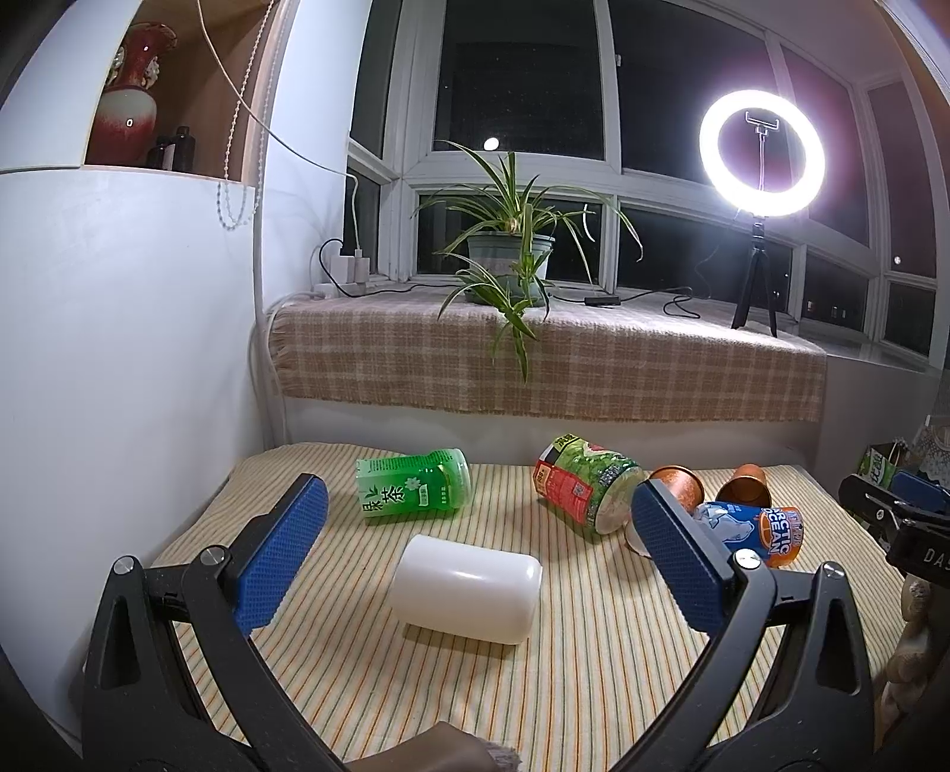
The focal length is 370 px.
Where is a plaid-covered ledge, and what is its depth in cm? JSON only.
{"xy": [628, 363], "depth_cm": 45.9}
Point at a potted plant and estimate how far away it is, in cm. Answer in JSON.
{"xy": [509, 250], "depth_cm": 54.8}
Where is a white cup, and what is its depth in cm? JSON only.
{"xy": [453, 588], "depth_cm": 21.0}
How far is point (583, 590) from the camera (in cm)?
27.4
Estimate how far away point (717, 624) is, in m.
0.05
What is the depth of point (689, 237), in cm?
110.8
